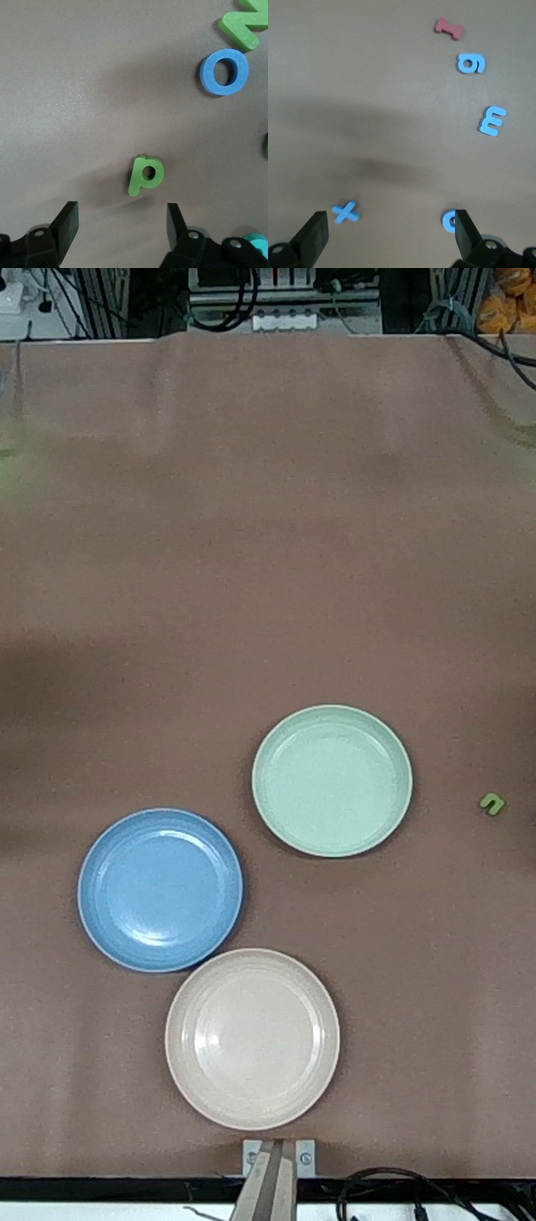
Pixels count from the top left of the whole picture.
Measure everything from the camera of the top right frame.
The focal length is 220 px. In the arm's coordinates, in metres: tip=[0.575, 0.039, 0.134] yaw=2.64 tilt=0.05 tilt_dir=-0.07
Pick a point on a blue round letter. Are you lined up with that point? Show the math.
Blue round letter: pixel (449, 220)
Spot straight below the gripper: (402, 164)
Error right in the image ≈ 0.066 m
Error up in the image ≈ -0.080 m
Image right, in the arm's axes = (cos(yaw), sin(yaw)) = (cos(2.64), sin(2.64)) = (-0.877, 0.481)
Image up, in the arm's axes = (-sin(yaw), cos(yaw)) = (-0.481, -0.877)
Move = error right × image right + error up × image up = 0.066 × (-0.877, 0.481) + (-0.080) × (-0.481, -0.877) = (-0.019, 0.102) m
Goal = tip + move = (0.575, 0.039) + (-0.019, 0.102) = (0.556, 0.141) m
Length of the move = √((-0.019)² + 0.102²) = 0.104 m
Lined up (within 0.02 m)? 0.104 ≥ 0.02, so no
